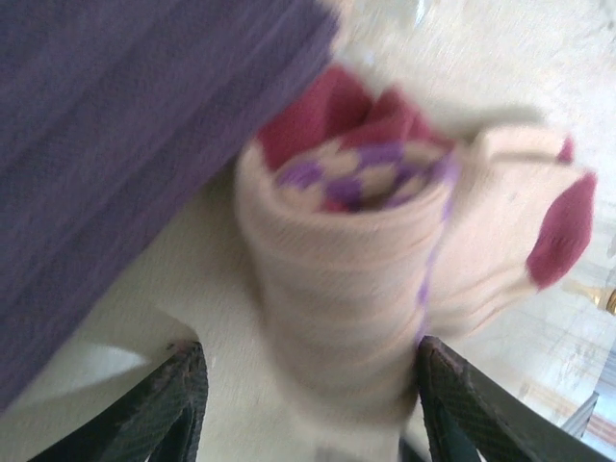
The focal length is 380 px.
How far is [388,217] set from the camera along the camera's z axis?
0.078 meters

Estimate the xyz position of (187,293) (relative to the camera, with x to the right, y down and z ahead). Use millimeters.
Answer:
(-28, 15, 89)

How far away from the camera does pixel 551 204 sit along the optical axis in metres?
0.170

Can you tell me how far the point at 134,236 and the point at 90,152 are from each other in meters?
0.016

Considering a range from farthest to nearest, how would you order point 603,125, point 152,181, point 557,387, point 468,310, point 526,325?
point 557,387 → point 526,325 → point 603,125 → point 468,310 → point 152,181

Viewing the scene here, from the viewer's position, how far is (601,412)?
568 millimetres

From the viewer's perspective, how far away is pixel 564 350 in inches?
13.72

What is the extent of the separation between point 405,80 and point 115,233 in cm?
9.2

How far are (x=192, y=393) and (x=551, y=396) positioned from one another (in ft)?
1.369

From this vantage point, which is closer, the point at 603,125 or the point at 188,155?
the point at 188,155

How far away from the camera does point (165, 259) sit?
0.083m

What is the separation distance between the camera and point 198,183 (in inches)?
2.71

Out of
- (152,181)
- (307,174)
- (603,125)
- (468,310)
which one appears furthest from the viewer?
(603,125)

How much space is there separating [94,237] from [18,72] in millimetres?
26

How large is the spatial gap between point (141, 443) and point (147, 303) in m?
0.029

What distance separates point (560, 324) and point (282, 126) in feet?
1.087

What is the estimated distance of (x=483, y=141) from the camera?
0.434 feet

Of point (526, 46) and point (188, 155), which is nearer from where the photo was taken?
point (188, 155)

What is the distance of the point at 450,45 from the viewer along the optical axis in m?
0.121

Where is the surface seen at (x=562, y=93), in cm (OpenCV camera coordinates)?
(12.7, -6.6, 18.2)

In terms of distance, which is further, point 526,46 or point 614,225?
point 614,225

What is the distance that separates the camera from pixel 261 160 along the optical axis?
8.2 centimetres

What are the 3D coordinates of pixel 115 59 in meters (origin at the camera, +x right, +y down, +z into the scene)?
(-0.028, -0.025, 0.056)
